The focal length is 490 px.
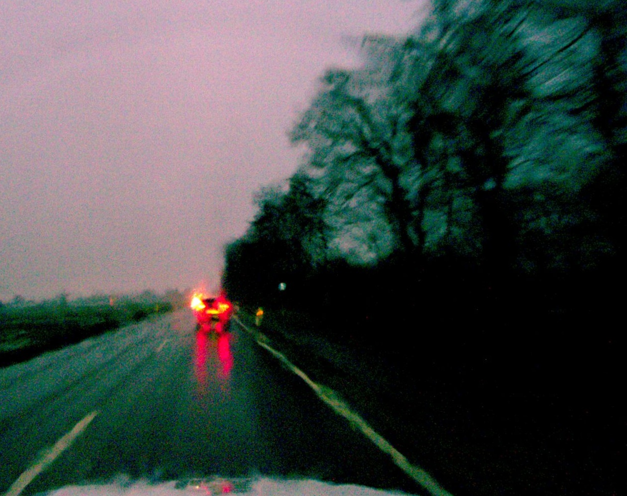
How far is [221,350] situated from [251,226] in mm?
27306

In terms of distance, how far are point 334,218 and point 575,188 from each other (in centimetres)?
2067

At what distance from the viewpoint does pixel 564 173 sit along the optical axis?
833 cm

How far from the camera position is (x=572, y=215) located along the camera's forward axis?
810 cm

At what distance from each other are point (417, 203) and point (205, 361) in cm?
1254

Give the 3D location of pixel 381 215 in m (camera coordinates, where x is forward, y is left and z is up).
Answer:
(29.53, -3.58, 1.71)

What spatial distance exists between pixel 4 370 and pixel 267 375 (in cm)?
647

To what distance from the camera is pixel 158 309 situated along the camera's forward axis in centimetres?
4844

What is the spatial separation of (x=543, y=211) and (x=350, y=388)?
4.23 metres

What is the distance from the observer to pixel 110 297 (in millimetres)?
40414

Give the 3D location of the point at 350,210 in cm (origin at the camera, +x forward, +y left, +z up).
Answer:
(3155, -196, 222)

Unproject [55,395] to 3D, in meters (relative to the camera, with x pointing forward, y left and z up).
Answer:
(7.01, 4.16, -2.35)

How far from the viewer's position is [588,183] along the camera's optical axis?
794 cm

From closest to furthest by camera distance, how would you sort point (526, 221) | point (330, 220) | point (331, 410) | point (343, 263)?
point (331, 410)
point (526, 221)
point (343, 263)
point (330, 220)

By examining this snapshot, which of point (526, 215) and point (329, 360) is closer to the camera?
point (526, 215)

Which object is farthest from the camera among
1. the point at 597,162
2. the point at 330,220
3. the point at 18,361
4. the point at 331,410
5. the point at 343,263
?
the point at 330,220

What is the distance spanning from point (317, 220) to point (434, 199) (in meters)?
10.5

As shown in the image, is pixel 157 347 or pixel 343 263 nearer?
pixel 157 347

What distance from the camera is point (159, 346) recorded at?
47.3 feet

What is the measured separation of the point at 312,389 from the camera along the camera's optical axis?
26.8 ft

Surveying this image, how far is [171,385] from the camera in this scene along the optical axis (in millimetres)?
7938

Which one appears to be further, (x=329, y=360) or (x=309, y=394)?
(x=329, y=360)

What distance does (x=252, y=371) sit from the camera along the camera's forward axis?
9307 millimetres
